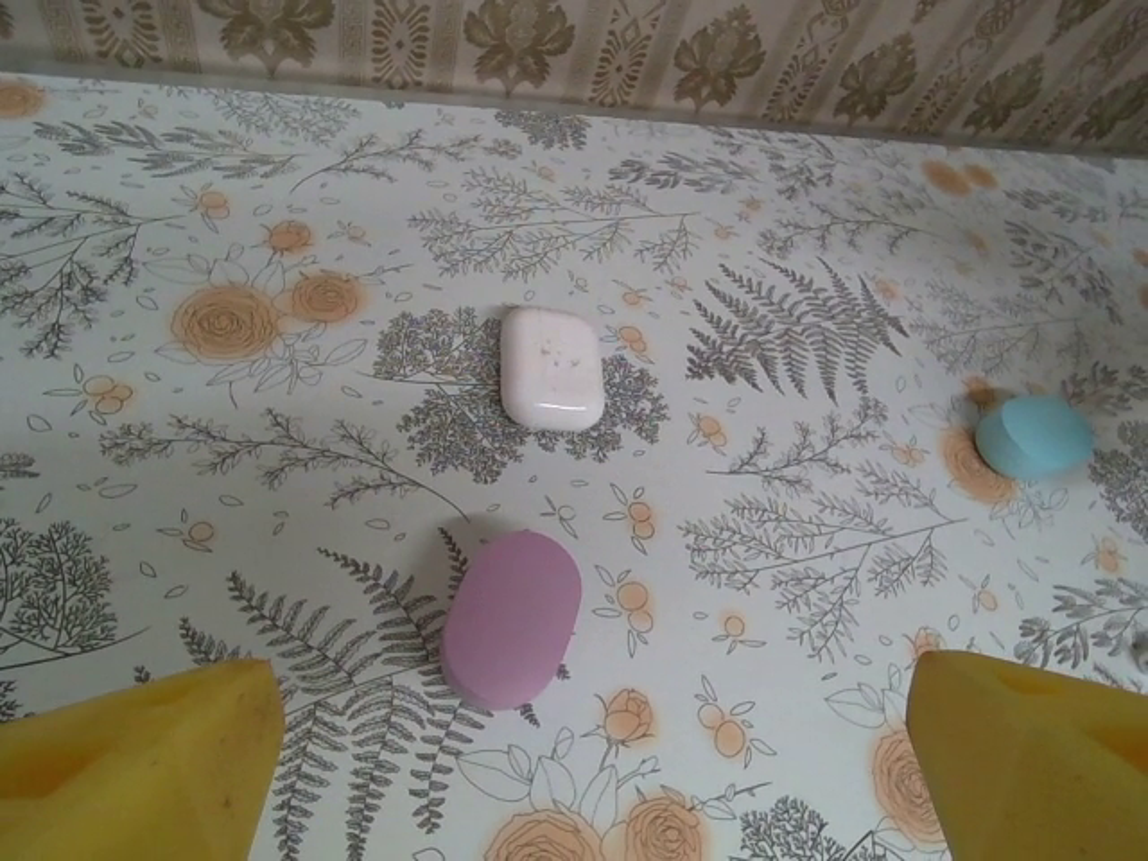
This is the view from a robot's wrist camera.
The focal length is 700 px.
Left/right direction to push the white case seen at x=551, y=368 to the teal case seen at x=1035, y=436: right.
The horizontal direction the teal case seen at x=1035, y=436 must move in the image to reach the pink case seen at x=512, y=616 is left.
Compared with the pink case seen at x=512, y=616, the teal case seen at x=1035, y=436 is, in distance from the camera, farther.
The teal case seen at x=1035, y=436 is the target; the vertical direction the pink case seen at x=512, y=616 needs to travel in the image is up.
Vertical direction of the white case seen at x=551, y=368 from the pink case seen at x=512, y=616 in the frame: up
